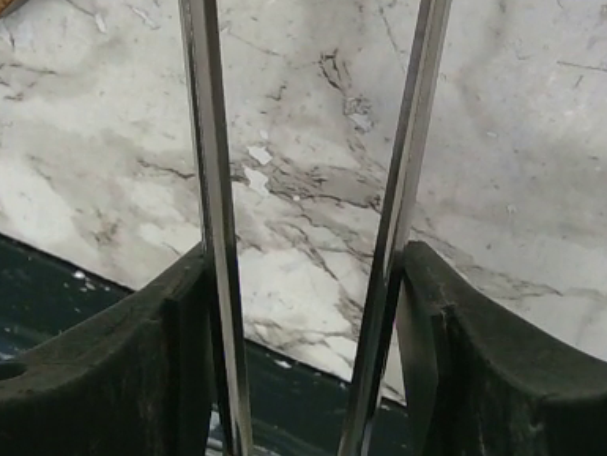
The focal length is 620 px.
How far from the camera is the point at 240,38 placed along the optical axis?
0.193 m

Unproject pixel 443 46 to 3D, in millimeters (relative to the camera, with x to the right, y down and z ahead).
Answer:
(42, -55, 182)

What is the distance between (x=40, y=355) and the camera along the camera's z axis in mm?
85

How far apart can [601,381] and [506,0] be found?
0.136 meters

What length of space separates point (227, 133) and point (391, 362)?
0.373 ft

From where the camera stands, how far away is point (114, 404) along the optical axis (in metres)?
0.076

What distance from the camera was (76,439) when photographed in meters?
0.066

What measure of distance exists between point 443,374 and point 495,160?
0.123m

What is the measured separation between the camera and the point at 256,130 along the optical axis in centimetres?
21.0

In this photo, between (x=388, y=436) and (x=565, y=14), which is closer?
(x=565, y=14)

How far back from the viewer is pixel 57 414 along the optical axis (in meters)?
0.061

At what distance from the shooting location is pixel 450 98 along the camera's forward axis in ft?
0.624

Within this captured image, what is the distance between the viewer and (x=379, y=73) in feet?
0.624

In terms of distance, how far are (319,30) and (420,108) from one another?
40 mm

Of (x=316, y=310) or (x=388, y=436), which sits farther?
(x=388, y=436)

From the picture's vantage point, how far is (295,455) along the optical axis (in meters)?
0.297

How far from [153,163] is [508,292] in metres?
0.137

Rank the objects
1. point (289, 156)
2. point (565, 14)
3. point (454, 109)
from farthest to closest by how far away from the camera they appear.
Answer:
1. point (289, 156)
2. point (454, 109)
3. point (565, 14)

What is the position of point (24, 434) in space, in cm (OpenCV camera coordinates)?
(-2.3, 1.7, 5.5)

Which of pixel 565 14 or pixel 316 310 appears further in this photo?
pixel 316 310

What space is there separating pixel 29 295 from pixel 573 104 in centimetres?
23.0

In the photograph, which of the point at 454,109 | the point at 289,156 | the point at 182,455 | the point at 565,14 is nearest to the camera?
the point at 182,455

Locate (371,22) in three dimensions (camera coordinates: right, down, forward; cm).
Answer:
(2.1, -6.2, 18.2)
